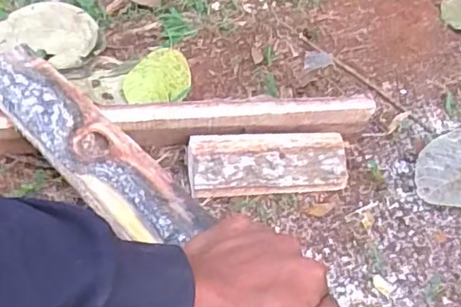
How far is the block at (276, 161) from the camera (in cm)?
61.2
